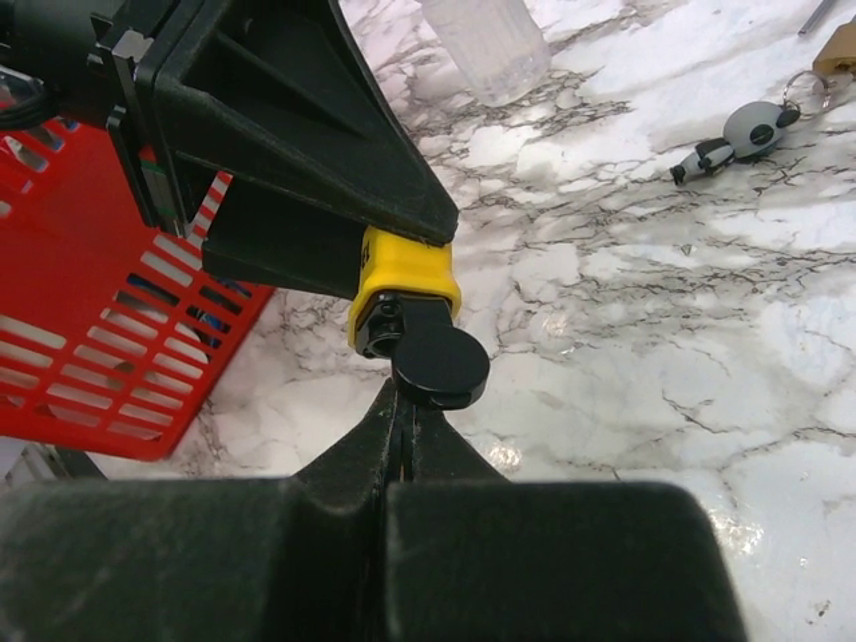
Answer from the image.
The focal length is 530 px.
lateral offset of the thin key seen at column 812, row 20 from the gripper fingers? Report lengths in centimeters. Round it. 21 centimeters right.
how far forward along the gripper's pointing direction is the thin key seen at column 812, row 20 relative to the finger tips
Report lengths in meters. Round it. Approx. 0.22 meters.
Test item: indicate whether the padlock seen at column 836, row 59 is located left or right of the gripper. Right.
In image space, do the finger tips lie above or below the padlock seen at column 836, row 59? Below.
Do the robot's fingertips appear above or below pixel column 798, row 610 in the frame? Above.
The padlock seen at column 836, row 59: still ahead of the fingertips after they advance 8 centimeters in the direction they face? Yes.
